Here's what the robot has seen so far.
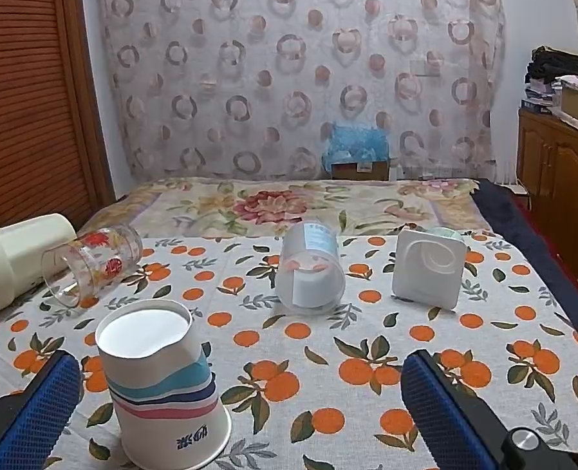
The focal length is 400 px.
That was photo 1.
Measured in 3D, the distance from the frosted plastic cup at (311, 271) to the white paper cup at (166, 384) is 6.9 in.
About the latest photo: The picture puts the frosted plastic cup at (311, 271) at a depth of 12.9 in.
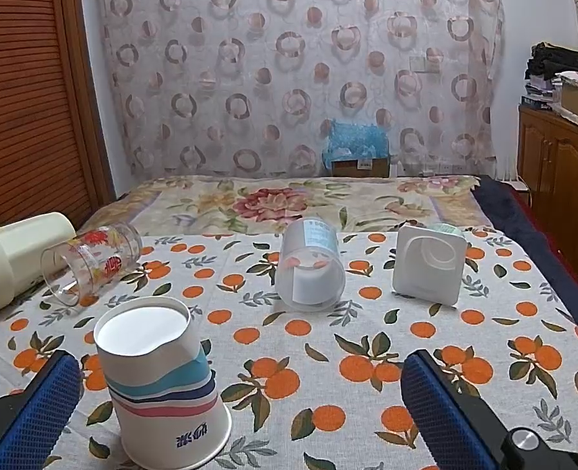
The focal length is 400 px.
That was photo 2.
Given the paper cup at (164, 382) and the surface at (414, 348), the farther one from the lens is the surface at (414, 348).
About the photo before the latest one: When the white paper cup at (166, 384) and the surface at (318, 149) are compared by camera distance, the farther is the surface at (318, 149).
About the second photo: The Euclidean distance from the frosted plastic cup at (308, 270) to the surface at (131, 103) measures 89.5 in.
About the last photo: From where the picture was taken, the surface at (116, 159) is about 90.6 in away.
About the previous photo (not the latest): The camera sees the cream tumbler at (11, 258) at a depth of 13.5 in.
